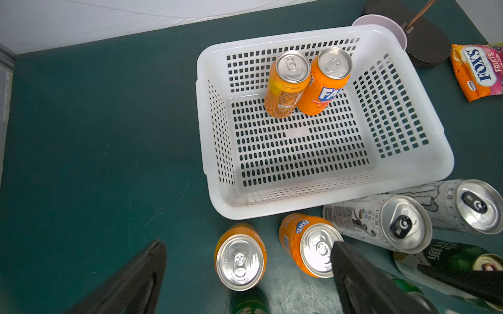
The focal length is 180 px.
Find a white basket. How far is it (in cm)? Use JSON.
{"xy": [424, 174], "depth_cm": 23.8}
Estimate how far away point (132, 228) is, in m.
0.314
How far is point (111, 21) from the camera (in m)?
0.398
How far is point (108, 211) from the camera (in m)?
0.322
